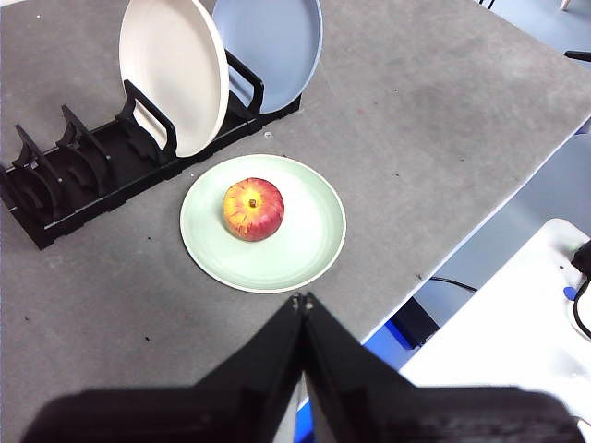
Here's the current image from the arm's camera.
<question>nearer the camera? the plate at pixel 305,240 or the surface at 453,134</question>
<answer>The plate at pixel 305,240 is the nearer one.</answer>
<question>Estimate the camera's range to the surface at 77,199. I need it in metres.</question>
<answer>It's roughly 0.498 m from the lens.</answer>
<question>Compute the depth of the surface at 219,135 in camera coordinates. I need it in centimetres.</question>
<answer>57.7 cm or so.</answer>
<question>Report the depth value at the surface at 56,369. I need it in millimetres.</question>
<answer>I'd estimate 413 mm.</answer>
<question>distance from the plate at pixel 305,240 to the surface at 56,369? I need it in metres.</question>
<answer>Best guess: 0.294 m.</answer>
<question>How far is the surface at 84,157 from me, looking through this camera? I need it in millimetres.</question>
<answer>518 mm.</answer>
